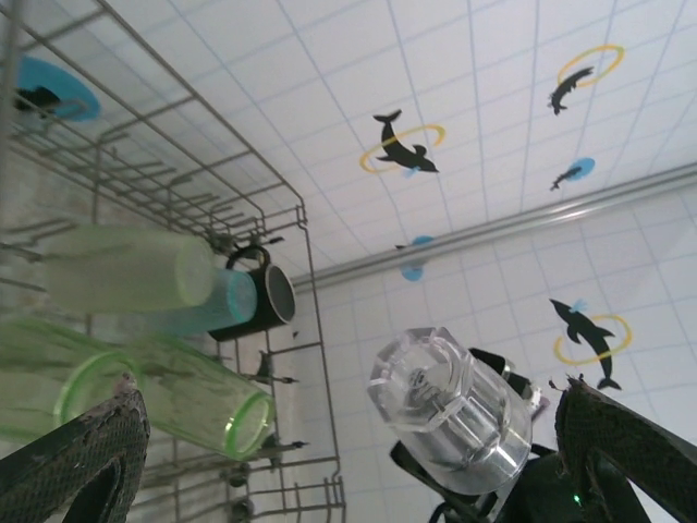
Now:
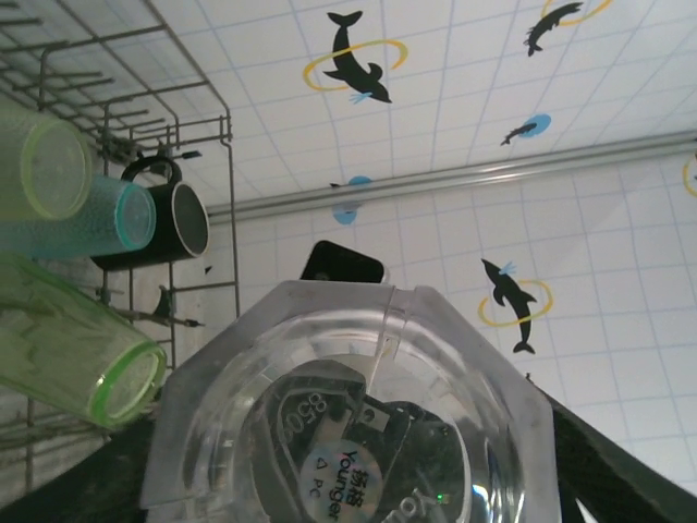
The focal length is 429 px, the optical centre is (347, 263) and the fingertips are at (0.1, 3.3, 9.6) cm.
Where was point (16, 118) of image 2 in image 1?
[171, 240]
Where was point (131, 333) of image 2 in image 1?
[247, 386]
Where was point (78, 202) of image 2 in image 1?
[208, 291]
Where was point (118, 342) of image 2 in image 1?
[239, 394]
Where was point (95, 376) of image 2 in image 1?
[226, 420]
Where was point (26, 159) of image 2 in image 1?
[179, 267]
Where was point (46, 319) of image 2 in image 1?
[188, 379]
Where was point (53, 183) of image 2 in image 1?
[194, 281]
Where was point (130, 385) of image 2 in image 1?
[250, 426]
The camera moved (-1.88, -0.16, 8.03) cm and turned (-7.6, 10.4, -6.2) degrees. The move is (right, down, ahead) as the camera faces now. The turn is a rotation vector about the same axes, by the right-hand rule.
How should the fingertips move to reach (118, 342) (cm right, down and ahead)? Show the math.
Same point in image 1: (239, 394)
Lens distortion: small, but the shift is too small to rely on once the turn is undone
Depth by eye ~ 27.5 cm
Right of the camera ~ -14.9 cm
Down from the camera ~ 5.1 cm
From the fingertips = (right, down, depth) - fingertips = (-14.9, 5.1, 27.5) - (0.1, 3.3, 9.6) = (-15.0, 1.8, 17.9) cm
Between the fingers? no
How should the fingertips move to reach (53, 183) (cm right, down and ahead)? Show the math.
Same point in image 1: (194, 281)
Lens distortion: small
With the camera's turn undone = (194, 281) rotated by (7.6, -10.4, 6.2) degrees = (100, 200)
Parallax in x = 100 - 53 = 47 px
Pixels from centre = 100 - 347 = -247 px
Depth = (focal length * move right - pixels from centre * move ahead) / parallax = (429 * (-1.88) - (-247) * 8.03) / 47 = (-806.52 - (-1983.41)) / 47 = 1176.89 / 47 = 25.0 cm
Right of the camera ~ -17.4 cm
Down from the camera ~ -4.7 cm
From the fingertips = (right, down, depth) - fingertips = (-17.4, -4.7, 25.0) - (0.1, 3.3, 9.6) = (-17.5, -8.0, 15.4) cm
Between the fingers? no
